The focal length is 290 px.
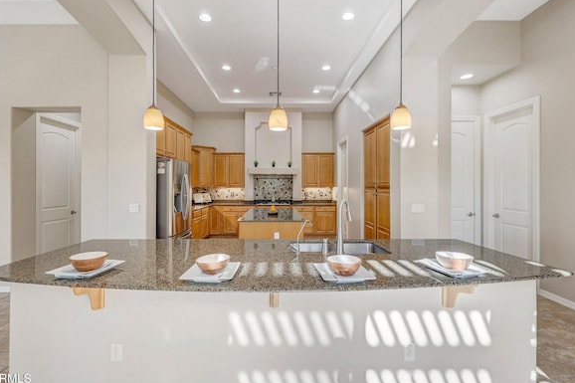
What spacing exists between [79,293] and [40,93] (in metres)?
3.21

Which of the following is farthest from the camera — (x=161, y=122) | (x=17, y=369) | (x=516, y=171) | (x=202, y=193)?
(x=202, y=193)

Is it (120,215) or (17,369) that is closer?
(17,369)

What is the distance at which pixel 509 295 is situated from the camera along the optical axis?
179 cm

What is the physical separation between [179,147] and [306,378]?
432 cm

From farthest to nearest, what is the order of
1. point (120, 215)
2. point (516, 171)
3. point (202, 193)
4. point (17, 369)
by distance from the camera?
point (202, 193) > point (516, 171) > point (120, 215) > point (17, 369)

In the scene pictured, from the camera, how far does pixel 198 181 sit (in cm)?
650

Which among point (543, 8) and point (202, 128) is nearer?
point (543, 8)

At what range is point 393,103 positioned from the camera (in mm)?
3429

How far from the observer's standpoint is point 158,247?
2082 mm

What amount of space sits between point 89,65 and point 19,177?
1687 mm

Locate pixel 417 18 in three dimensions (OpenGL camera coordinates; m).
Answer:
(1.26, 1.69, -2.82)

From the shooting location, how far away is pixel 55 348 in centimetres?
165

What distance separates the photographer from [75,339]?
1.66m

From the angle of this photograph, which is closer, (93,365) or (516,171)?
(93,365)

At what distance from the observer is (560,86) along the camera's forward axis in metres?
3.23

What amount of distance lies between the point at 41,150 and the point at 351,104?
4.99 metres

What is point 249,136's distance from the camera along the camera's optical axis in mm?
7063

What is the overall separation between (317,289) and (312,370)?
0.73m

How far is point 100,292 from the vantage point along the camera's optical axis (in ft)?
5.14

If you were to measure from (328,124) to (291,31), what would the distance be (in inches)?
160

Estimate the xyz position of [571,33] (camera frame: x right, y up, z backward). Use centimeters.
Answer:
(298, 167, -310)

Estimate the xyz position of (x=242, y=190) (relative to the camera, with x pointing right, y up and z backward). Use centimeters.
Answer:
(-120, 4, -755)
